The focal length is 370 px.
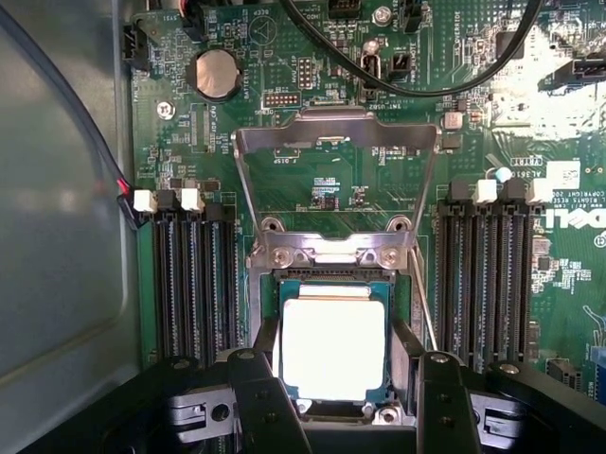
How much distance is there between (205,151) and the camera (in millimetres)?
167

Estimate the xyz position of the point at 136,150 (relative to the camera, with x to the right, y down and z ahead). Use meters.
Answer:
(-0.076, -0.037, 0.170)

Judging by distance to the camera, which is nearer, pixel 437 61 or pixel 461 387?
pixel 461 387

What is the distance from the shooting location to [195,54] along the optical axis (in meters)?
0.160

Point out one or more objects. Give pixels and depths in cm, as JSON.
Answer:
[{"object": "cpu", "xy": [333, 345], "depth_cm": 15.1}, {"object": "socket load plate", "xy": [336, 132], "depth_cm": 10.8}, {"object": "motherboard", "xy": [312, 189], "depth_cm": 16.4}]

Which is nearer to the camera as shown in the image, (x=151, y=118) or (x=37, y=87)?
(x=37, y=87)

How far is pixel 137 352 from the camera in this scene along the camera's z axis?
0.583 feet

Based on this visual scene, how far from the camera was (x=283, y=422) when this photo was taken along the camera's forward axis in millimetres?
74

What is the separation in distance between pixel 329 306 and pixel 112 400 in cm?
8.7

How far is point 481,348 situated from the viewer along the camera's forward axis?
0.159m

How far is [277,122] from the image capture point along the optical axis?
0.536ft

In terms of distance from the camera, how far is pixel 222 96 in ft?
0.526

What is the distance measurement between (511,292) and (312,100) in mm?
118

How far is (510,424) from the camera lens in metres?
0.092

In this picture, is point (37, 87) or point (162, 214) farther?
point (162, 214)

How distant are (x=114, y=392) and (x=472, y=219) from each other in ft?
0.462

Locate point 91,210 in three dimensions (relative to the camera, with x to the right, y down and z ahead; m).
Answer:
(-0.083, -0.008, 0.146)
